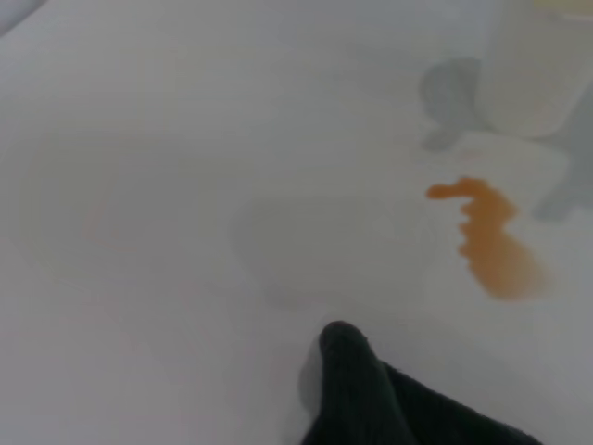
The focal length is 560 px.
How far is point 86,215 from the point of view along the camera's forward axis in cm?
27.8

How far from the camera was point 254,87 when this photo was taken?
0.35 m

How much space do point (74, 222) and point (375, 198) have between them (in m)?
0.15

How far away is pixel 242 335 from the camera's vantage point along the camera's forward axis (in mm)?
238

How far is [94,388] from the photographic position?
22.2 cm

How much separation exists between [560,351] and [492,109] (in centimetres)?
14.5

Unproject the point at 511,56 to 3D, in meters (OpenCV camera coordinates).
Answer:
(0.111, -0.085, 0.286)

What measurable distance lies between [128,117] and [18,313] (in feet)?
0.43

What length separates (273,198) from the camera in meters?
0.29

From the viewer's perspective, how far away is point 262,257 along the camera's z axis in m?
0.27

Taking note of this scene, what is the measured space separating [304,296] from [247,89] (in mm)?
151

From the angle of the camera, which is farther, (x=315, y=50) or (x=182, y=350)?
(x=315, y=50)

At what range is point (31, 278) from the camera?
254mm

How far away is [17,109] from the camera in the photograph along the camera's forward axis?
32.6 centimetres

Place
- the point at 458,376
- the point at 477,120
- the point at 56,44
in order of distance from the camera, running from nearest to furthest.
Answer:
the point at 458,376 → the point at 477,120 → the point at 56,44

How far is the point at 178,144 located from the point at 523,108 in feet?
0.61

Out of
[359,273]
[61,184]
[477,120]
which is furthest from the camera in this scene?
[477,120]

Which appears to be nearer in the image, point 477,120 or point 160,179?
point 160,179

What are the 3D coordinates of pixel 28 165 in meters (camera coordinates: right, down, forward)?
(-0.137, -0.031, 0.299)

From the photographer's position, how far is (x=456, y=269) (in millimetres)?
263

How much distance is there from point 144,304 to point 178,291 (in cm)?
1.5

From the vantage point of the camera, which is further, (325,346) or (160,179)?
(160,179)

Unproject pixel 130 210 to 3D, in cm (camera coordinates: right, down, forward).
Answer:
(-7.9, -0.7, 28.0)
